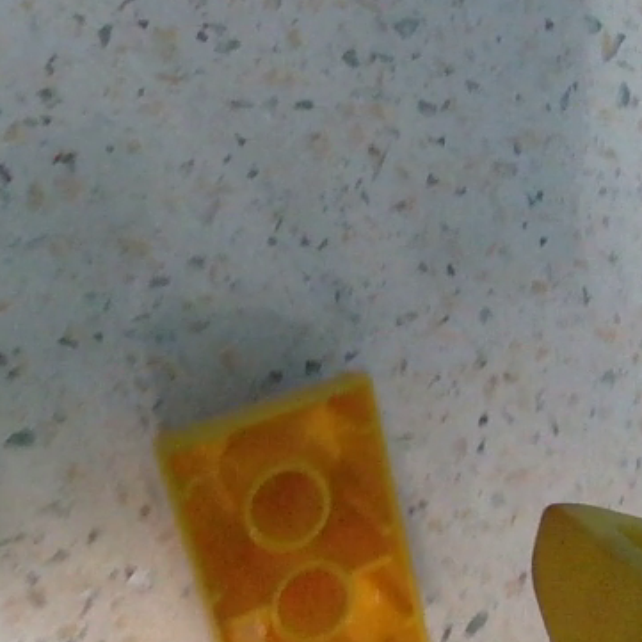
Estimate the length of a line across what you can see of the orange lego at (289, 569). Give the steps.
Real size ~ 3.3 cm
Opposite edges: (201, 592), (406, 541)
Apparent size = sqrt((406 - 201)**2 + (592 - 541)**2) = 211 px
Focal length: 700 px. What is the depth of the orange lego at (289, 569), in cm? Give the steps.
Depth = focal length * real size / apparent size = 700 * 3.3 / 211 = 10.9 cm
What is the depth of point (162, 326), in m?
0.11
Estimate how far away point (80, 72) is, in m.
0.10
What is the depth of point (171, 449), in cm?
10.1
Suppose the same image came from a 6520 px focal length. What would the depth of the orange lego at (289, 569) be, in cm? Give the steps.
Depth = focal length * real size / apparent size = 6520 * 3.3 / 211 = 102.0 cm
